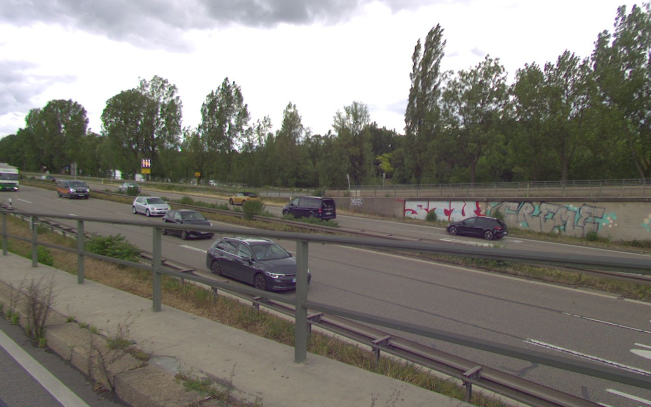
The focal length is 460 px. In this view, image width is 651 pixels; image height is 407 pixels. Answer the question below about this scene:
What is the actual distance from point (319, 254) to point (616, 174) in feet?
119

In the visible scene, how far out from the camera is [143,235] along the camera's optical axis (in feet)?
90.0

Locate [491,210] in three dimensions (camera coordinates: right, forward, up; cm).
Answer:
(1298, 3500, -50)

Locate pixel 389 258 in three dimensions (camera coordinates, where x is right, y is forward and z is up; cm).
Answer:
(306, 2181, -256)

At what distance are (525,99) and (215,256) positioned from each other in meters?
30.9

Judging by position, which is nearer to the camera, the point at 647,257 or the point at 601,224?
the point at 647,257

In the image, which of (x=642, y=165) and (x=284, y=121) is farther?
(x=284, y=121)

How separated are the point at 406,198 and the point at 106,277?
3582 centimetres

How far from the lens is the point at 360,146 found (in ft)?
210

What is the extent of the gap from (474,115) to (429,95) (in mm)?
13094

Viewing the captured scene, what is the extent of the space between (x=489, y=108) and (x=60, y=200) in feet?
151

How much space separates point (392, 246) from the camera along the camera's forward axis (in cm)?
2370

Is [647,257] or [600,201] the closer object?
[647,257]

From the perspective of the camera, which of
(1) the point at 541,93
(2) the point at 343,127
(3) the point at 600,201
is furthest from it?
(2) the point at 343,127

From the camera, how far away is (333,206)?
3501 centimetres

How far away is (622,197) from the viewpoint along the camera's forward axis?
28.6m

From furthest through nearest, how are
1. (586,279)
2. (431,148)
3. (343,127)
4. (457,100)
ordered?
(343,127), (431,148), (457,100), (586,279)

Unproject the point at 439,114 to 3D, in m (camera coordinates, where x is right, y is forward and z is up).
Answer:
(11.88, 46.47, 8.95)

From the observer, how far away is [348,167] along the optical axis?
6293 centimetres

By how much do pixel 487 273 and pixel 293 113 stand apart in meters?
58.5

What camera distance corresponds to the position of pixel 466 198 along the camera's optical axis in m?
43.0

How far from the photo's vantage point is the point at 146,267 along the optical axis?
16504 mm

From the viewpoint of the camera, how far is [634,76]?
41645mm
